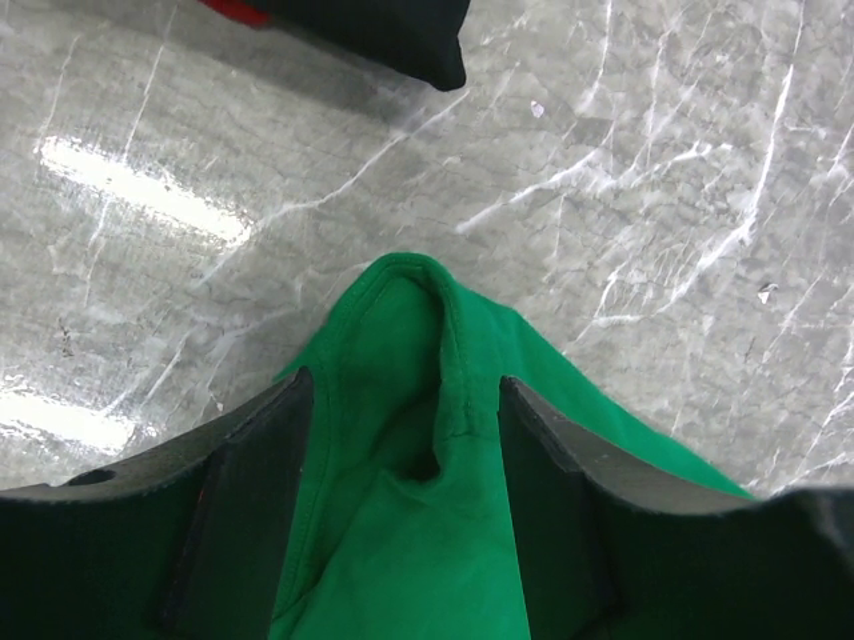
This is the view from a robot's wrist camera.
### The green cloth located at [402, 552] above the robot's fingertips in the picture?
No.

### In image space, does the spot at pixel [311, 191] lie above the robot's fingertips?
Yes.

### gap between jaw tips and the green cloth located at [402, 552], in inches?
4.1 inches.

